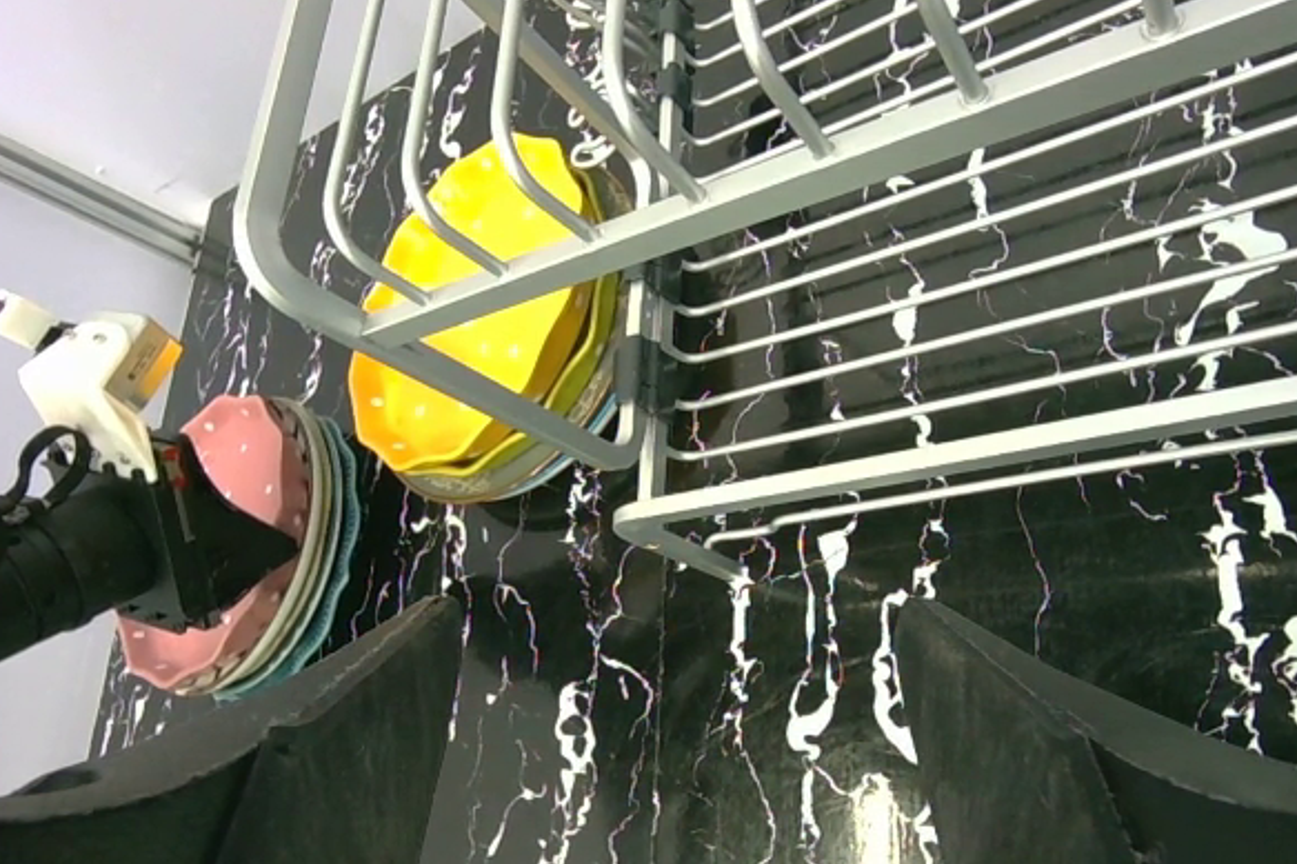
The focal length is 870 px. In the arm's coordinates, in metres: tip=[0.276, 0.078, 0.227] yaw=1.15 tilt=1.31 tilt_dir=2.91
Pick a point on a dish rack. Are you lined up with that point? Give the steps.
Dish rack: at (793, 107)
Spot straight below the gripper: (1021, 736)
Offset right in the picture ≈ 0.035 m (measured parallel to the ground, though from here the point appears left of the landing spot)
Offset up in the picture ≈ 0.084 m
Picture right, in the arm's axes = (cos(yaw), sin(yaw)) = (cos(1.15), sin(1.15)) = (0.408, 0.913)
Picture up, in the arm's axes = (-sin(yaw), cos(yaw)) = (-0.913, 0.408)
Move = offset right × picture right + offset up × picture up = 0.035 × (0.408, 0.913) + 0.084 × (-0.913, 0.408) = (-0.062, 0.066) m
Goal = tip + move = (0.276, 0.078) + (-0.062, 0.066) = (0.214, 0.144) m
Distance to move = √((-0.062)² + 0.066²) = 0.091 m
Lined up (within 0.02 m)? 0.091 ≥ 0.02, so no
